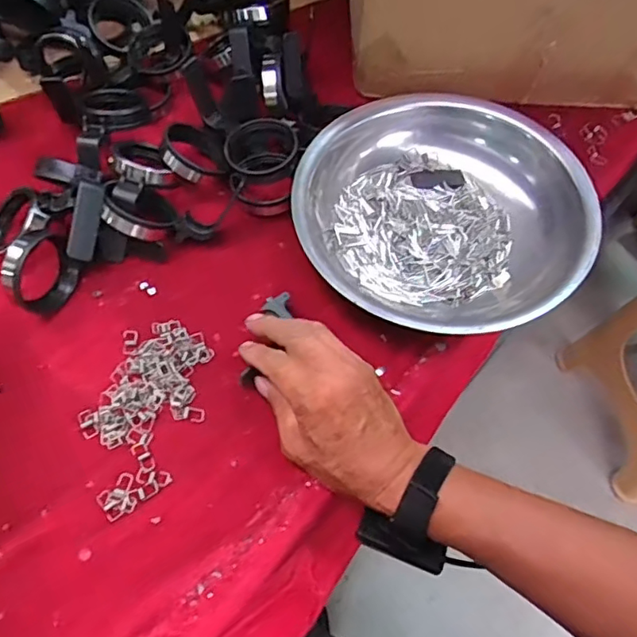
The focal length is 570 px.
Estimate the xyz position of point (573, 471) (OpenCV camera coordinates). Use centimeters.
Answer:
(42.6, 25.5, 95.4)

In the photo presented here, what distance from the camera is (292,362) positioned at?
407mm

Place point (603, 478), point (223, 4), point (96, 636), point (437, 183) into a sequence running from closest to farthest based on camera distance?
point (96, 636), point (437, 183), point (223, 4), point (603, 478)

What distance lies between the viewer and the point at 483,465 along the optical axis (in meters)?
1.020

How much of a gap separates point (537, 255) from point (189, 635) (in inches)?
15.23

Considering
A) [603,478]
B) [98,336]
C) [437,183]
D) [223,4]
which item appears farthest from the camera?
[603,478]

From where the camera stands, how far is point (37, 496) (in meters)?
0.419

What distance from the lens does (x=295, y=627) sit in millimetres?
407

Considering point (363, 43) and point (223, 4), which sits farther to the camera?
point (223, 4)

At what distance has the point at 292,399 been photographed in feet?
1.298

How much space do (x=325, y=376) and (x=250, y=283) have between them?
5.93 inches

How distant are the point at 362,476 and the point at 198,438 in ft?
0.442

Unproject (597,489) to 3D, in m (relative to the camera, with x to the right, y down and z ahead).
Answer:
(0.462, 0.283, 0.947)

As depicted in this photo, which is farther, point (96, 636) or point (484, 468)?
point (484, 468)

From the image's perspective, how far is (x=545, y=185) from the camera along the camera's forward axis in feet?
1.569

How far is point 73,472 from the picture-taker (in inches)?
16.86

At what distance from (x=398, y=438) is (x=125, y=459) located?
0.678ft

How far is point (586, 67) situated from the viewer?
57.1 cm

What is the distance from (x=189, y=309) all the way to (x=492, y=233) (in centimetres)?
27.6

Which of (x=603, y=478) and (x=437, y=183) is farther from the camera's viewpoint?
(x=603, y=478)

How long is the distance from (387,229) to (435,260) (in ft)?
0.168

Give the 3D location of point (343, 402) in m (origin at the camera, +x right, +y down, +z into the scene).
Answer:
(0.017, 0.057, 0.391)

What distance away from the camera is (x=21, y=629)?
38.1 centimetres
